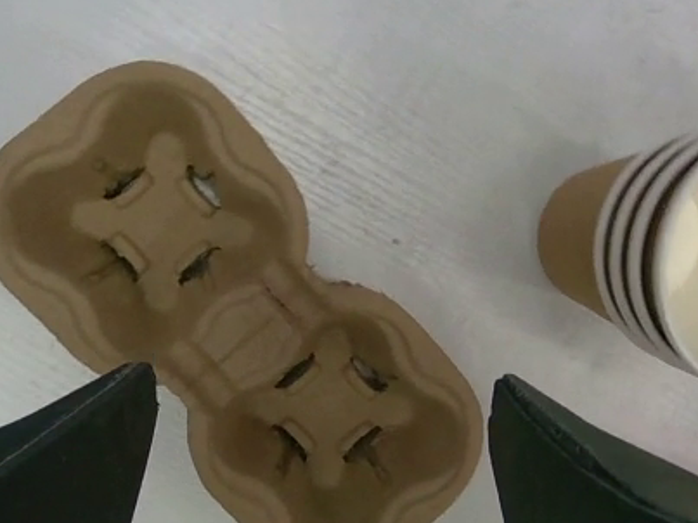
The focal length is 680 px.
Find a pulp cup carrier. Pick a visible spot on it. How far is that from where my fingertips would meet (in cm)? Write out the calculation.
Where the fingertips would meet: pixel (319, 384), depth ≈ 14.9 cm
Pulp cup carrier: pixel (319, 388), depth ≈ 30.7 cm
Ahead = object depth - fingertip depth = 30.7 - 14.9 = 15.8 cm
Right of the fingertips ≈ -0.5 cm
Down from the fingertips ≈ 2.0 cm
Straight-line distance = sqrt(ahead^2 + right^2 + down^2) = sqrt(15.8^2 + (-0.5)^2 + 2.0^2) = 15.9 cm
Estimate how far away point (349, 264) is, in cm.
32.6
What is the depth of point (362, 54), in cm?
31.1
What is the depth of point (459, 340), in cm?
33.9
